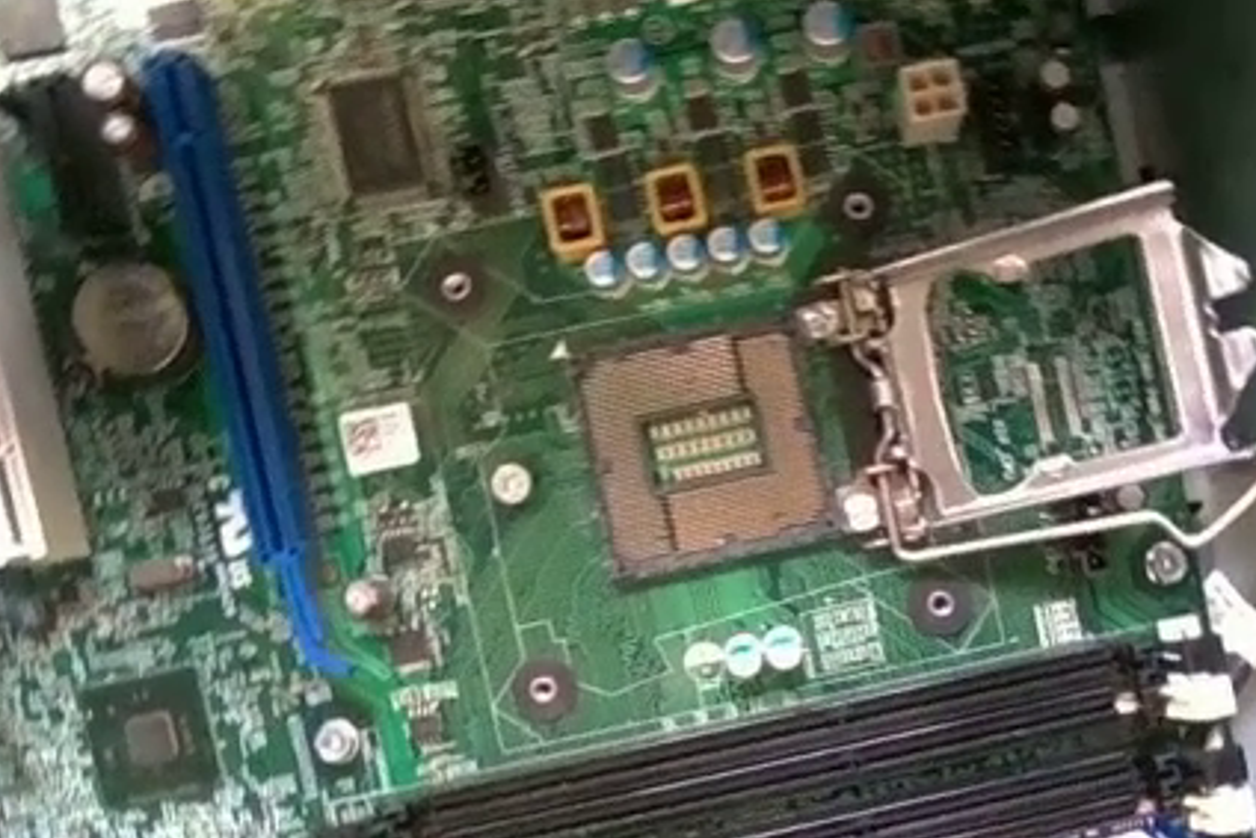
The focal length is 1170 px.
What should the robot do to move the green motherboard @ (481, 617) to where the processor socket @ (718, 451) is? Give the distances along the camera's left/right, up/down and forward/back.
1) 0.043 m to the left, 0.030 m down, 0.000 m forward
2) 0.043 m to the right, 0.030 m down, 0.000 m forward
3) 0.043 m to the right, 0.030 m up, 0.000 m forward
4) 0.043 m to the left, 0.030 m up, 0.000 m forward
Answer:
3
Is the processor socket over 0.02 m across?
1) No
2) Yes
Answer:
2
